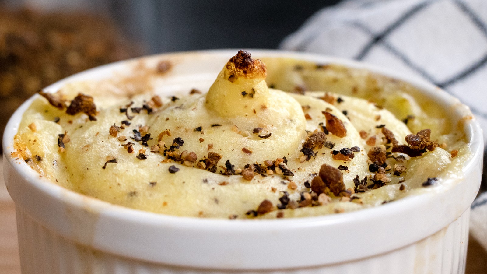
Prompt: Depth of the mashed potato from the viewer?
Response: 14.7 cm

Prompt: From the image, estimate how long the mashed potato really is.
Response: 8.5 cm

